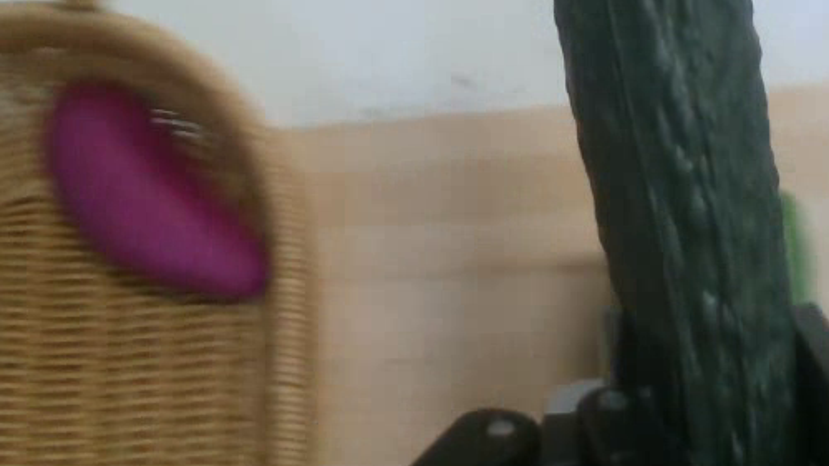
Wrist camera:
the purple sweet potato @ x=135, y=194 depth from viewpoint (m) = 0.37
length (the purple sweet potato @ x=135, y=194) (m) = 0.10
gripper opening for the purple sweet potato @ x=135, y=194 (m) = 0.05
